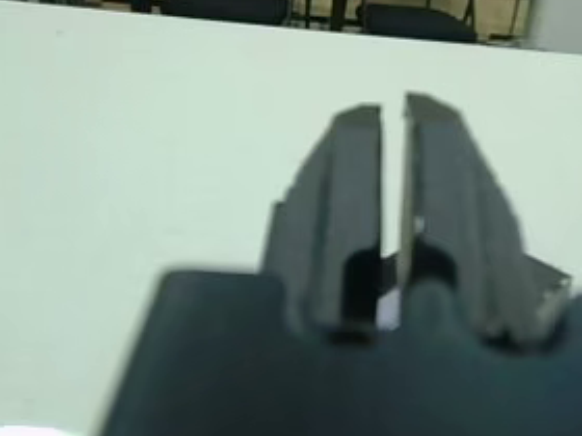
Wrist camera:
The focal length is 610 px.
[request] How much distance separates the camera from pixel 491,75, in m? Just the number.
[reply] 0.560
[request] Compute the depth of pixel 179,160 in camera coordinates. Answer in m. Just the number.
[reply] 0.355
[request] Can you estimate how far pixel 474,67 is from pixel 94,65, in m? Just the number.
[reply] 0.347
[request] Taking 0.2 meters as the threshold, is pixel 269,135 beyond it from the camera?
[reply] yes
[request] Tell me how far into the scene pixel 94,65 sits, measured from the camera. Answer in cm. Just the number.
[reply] 48.8
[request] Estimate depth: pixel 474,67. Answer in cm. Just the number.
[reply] 58.7
